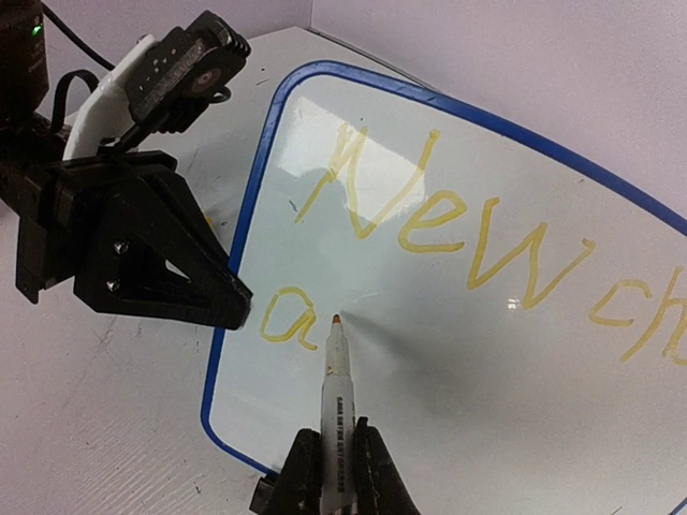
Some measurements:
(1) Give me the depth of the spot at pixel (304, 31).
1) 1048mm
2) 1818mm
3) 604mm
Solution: 3
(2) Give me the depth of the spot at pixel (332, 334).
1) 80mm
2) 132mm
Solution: 2
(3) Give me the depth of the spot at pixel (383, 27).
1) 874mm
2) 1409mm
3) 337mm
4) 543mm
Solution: 4
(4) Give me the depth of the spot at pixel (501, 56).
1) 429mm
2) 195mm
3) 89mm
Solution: 1
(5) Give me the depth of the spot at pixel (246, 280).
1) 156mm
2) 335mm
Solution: 1
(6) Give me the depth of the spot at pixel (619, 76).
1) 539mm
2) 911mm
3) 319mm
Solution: 3
